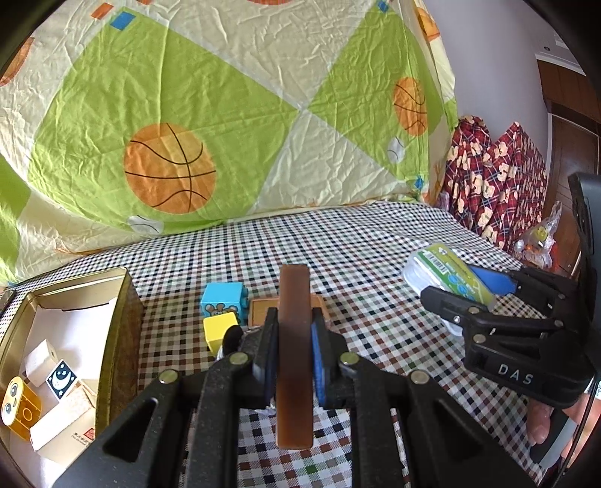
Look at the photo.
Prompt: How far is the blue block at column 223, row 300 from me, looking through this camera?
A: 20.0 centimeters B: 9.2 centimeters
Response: A

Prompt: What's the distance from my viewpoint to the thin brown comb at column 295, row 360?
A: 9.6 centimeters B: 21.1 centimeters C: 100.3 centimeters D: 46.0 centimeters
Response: A

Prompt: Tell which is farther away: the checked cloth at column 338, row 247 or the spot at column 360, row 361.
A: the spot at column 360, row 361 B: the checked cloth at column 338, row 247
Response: B

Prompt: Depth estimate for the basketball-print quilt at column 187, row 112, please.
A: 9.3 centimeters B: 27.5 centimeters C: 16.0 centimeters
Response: B

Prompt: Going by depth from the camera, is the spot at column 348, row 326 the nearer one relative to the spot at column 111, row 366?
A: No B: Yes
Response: A

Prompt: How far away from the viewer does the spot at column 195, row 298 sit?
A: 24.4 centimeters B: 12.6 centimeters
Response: A

